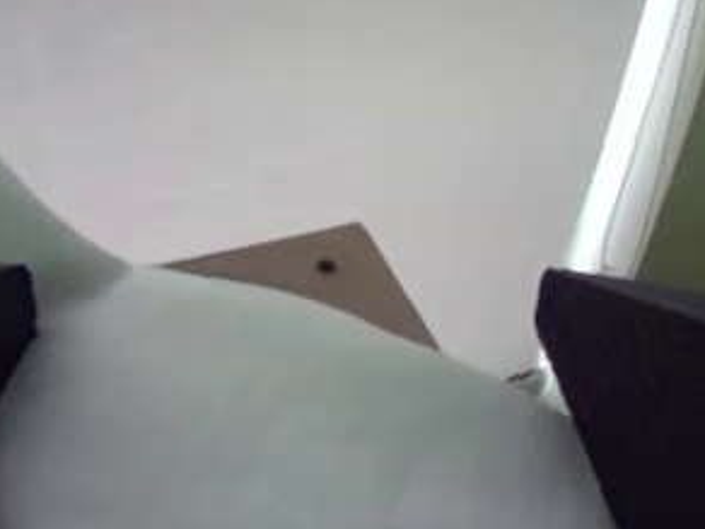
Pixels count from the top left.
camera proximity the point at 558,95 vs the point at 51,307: The point at 51,307.
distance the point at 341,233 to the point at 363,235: 0.8 centimetres.
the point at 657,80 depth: 50.1 centimetres.
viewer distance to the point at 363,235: 31.6 centimetres.
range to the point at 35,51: 31.0 centimetres.
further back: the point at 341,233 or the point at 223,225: The point at 223,225.
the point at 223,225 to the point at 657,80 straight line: 29.1 centimetres.
